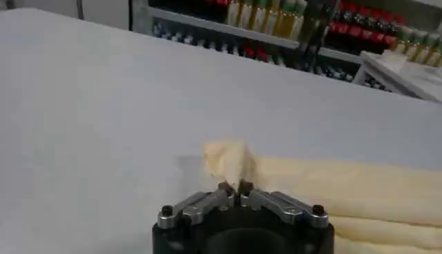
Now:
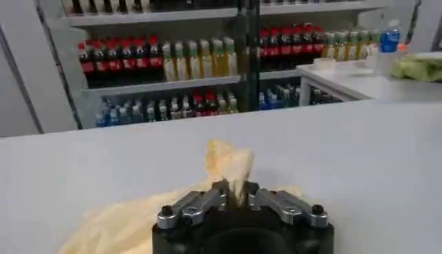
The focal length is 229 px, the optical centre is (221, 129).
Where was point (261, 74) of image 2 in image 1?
[321, 48]
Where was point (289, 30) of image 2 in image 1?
[367, 11]
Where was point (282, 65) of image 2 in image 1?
[347, 47]
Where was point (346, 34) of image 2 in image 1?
[424, 34]
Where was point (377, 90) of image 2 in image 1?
out of view
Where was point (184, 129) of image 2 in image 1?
[263, 70]
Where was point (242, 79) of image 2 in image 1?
[300, 48]
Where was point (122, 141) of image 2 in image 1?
[206, 61]
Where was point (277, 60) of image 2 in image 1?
[343, 39]
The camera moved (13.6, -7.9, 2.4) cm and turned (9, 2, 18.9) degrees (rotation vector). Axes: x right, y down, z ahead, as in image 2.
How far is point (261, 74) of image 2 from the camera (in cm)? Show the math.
Same point in image 1: (321, 48)
Lens distortion: small
Corrected for the turn = (321, 48) rotated by (-9, -2, -18.9) degrees = (283, 62)
Parallax in x = 283 − 261 = 22 px
Pixels from centre = 283 − 221 = 62 px
Depth = (focal length × move right − pixels from centre × move ahead) / parallax = (229 × 13.6 − 62 × 2.4) / 22 = (3114.4 − 148.8) / 22 = 2965.6 / 22 = 134.8 cm
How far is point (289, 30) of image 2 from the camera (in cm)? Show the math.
Same point in image 1: (367, 11)
Lens distortion: small
Corrected for the turn = (367, 11) rotated by (-9, -2, -18.9) degrees = (310, 20)
Parallax in x = 310 − 289 = 21 px
Pixels from centre = 310 − 221 = 89 px
Depth = (focal length × move right − pixels from centre × move ahead) / parallax = (229 × 13.6 − 89 × 2.4) / 21 = (3114.4 − 213.6) / 21 = 2900.8 / 21 = 138.1 cm
